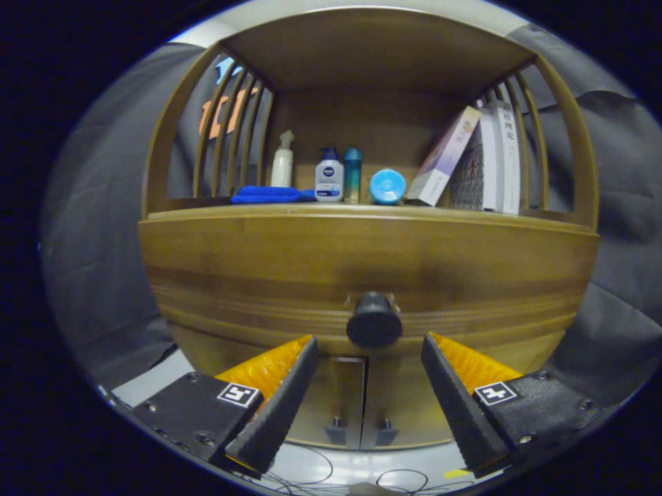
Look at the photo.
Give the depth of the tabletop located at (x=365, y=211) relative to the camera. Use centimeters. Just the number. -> 16.0
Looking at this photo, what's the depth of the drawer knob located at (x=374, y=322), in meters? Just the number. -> 0.130
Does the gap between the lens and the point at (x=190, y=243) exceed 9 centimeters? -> Yes
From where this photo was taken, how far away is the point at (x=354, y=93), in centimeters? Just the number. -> 43.3
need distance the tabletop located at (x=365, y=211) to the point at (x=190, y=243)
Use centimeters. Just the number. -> 16.6
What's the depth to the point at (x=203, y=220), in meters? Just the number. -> 0.176
